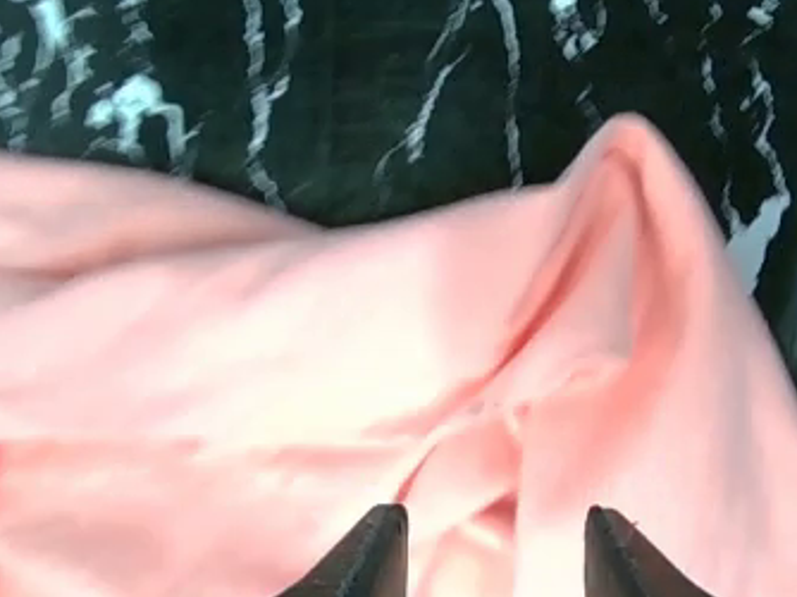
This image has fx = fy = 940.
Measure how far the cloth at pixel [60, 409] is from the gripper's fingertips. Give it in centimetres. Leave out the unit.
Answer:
19.4
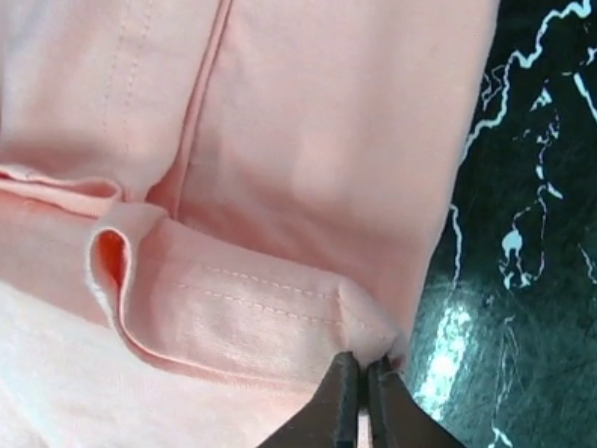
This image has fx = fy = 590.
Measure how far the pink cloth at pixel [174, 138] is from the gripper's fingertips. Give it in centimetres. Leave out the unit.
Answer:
8.7
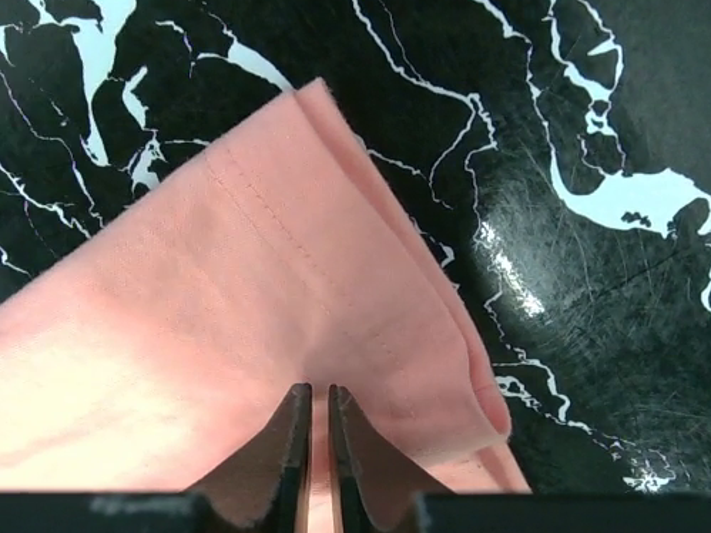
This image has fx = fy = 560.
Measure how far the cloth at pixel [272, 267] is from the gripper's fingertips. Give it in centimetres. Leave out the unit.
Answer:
3.7
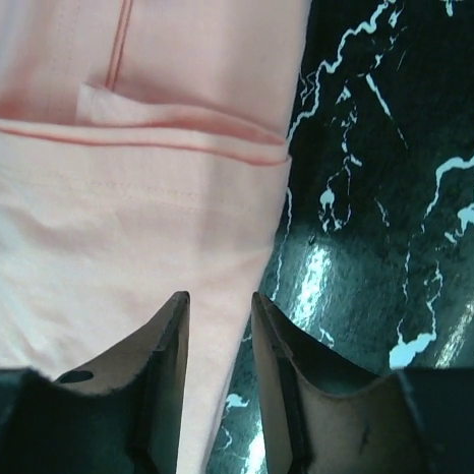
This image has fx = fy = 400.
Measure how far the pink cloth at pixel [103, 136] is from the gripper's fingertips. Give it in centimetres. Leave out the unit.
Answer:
8.0
